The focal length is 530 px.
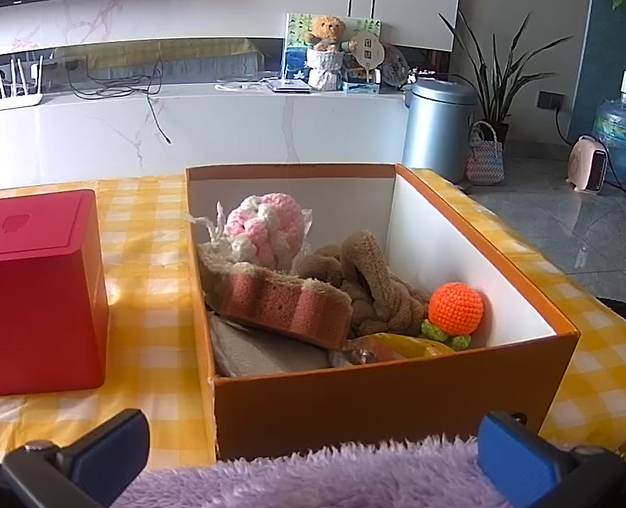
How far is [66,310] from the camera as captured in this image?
0.340 m

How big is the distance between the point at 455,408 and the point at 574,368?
221mm

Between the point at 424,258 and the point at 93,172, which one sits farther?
the point at 93,172

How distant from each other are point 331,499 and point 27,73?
7.022ft

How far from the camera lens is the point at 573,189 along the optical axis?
218.7 cm

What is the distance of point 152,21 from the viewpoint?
1860mm

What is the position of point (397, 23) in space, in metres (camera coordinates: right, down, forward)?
(0.350, -0.975, 2.084)

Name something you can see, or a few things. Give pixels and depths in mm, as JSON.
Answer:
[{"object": "orange box", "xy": [380, 394], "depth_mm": 256}, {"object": "purple fuzzy cover", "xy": [324, 500], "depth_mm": 126}, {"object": "orange crochet ball", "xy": [457, 306], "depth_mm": 374}]

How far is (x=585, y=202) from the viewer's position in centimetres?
206.1

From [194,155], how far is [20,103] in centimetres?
69.4

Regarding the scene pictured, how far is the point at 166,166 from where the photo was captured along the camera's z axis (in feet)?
6.214

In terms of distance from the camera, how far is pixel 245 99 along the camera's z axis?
1861 millimetres

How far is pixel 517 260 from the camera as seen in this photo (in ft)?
2.006

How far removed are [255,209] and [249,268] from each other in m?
0.080

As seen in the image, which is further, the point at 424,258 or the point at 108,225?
the point at 108,225

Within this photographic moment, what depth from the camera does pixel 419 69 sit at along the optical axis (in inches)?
86.32

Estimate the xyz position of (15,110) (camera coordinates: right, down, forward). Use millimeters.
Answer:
(-1055, -529, 1643)
